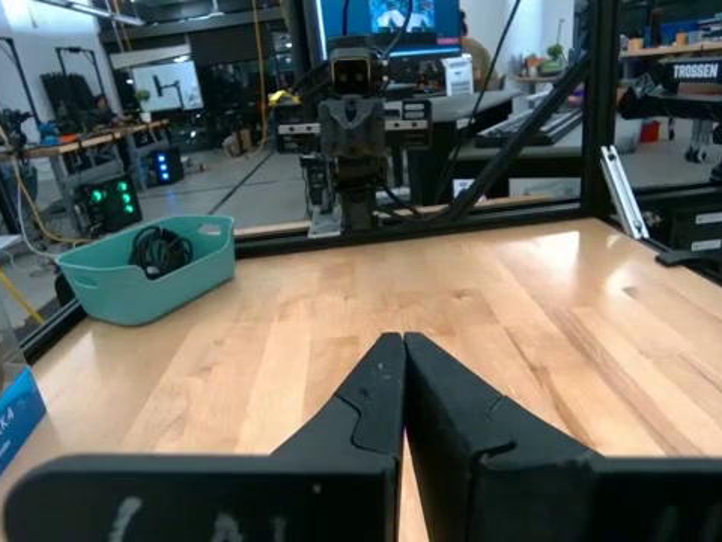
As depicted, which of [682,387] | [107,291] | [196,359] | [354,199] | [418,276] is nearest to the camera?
[682,387]

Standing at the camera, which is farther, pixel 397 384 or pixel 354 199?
pixel 354 199

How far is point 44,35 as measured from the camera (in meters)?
4.677

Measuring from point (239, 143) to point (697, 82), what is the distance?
17.603 ft

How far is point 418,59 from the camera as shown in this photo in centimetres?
137.4

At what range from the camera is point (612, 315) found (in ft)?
1.524

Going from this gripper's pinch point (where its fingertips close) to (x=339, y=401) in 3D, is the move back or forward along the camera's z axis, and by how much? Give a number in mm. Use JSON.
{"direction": "back", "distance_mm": 37}

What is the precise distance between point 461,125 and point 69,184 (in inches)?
165.42

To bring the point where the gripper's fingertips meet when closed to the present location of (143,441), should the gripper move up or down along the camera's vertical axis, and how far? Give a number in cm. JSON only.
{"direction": "down", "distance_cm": 11.1}

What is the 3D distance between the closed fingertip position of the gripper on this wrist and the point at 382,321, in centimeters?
39.8

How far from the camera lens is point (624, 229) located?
67.3 cm

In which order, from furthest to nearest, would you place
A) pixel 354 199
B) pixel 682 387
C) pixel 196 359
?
1. pixel 354 199
2. pixel 196 359
3. pixel 682 387

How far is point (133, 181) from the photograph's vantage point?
15.471 feet

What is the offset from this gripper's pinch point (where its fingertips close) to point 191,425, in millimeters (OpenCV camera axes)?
(-143, 102, 273)

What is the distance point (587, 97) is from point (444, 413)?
29.53 inches

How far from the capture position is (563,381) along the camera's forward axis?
0.378 meters

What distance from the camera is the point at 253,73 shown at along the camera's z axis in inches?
214.26

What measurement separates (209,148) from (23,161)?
215.5cm

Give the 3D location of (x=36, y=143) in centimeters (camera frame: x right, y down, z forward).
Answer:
(-271.7, -106.5, 402.7)

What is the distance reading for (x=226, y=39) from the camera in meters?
5.286

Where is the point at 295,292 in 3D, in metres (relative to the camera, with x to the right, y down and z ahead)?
(-0.081, 0.027, 0.606)

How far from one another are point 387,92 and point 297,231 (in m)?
0.290

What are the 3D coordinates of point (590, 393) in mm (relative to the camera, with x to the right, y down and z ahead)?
(170, 91, 361)

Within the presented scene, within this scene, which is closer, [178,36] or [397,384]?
[397,384]

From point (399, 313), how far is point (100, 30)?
5958 mm

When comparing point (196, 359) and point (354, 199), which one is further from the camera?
point (354, 199)

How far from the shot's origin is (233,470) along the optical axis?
1.36 inches
